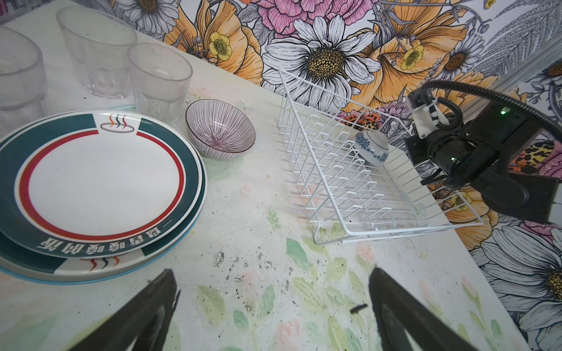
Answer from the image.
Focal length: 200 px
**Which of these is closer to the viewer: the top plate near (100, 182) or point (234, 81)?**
The top plate near (100, 182).

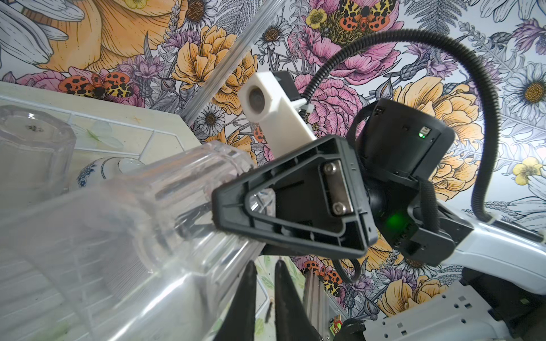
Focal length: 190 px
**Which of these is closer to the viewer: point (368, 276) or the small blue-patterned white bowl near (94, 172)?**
The small blue-patterned white bowl near (94, 172).

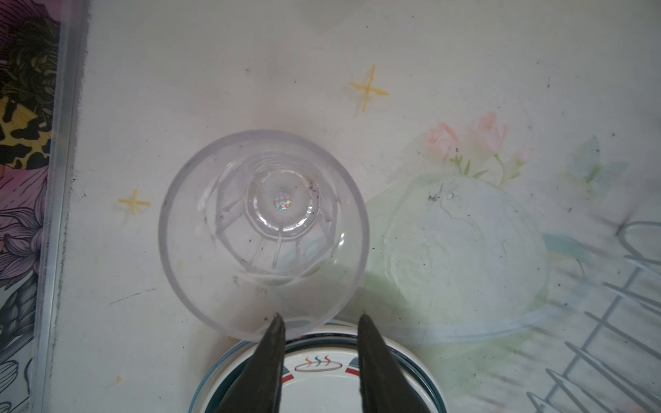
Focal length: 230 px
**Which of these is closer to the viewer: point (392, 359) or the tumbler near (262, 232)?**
Point (392, 359).

